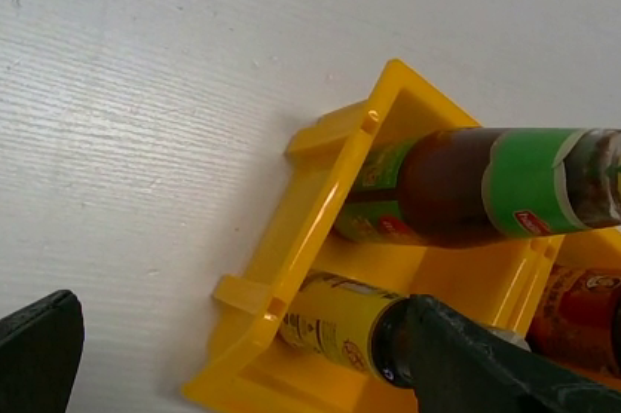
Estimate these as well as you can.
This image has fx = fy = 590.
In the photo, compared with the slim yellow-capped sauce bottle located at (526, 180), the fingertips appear lower.
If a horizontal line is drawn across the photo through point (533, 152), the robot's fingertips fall below it.
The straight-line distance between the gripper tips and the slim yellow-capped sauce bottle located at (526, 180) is 113 mm.
